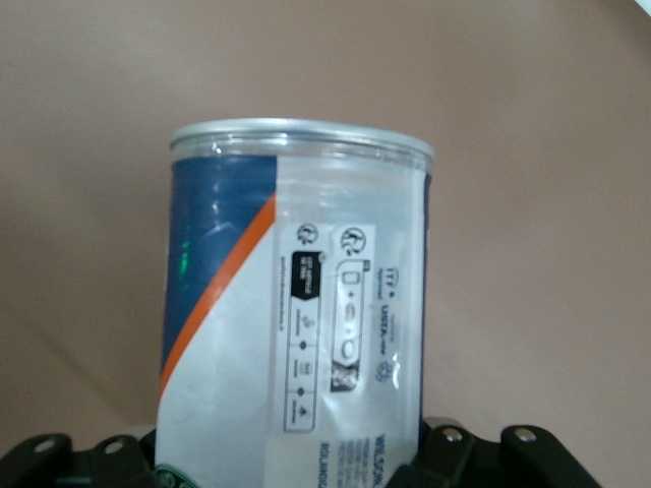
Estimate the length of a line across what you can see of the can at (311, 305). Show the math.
Real size ≈ 6.6 cm
Edges: (166, 299), (423, 311)
Apparent size = sqrt((423 - 166)^2 + (311 - 299)^2) = 257 px
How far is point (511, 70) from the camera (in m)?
0.308
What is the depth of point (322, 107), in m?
0.297
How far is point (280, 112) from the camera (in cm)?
29.3
